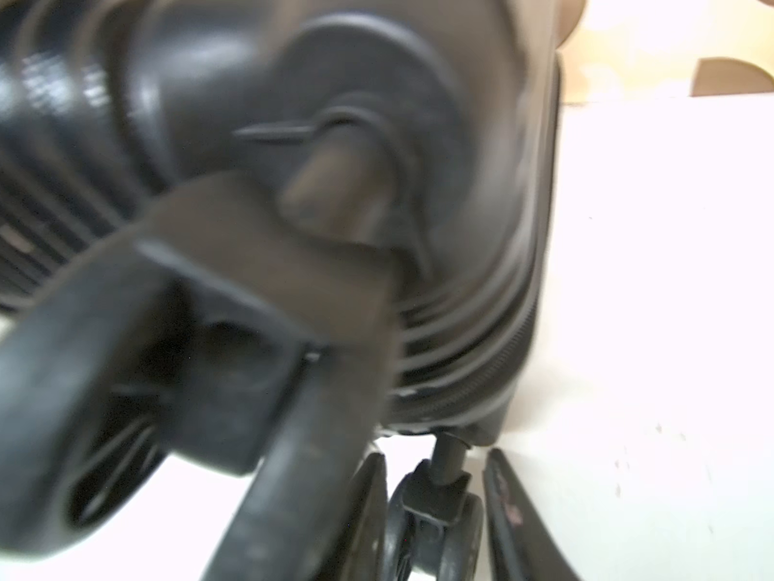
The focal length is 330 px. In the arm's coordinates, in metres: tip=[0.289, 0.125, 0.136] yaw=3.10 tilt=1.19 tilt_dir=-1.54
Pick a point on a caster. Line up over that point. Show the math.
Caster: pixel (431, 507)
Going straight down, the gripper lands at: (455, 515)
Offset right in the picture ≈ -0.011 m
Offset up in the picture ≈ 0.003 m
Picture right, in the arm's axes = (cos(yaw), sin(yaw)) = (cos(3.10), sin(3.10)) = (-0.999, 0.042)
Picture up, in the arm's axes = (-sin(yaw), cos(yaw)) = (-0.042, -0.999)
Move = offset right × picture right + offset up × picture up = -0.011 × (-0.999, 0.042) + 0.003 × (-0.042, -0.999) = (0.011, -0.003) m
Goal = tip + move = (0.289, 0.125) + (0.011, -0.003) = (0.300, 0.122) m
Distance to move = √(0.011² + (-0.003)²) = 0.011 m
Lined up already (within 0.02 m)? 0.011 < 0.02, so yes
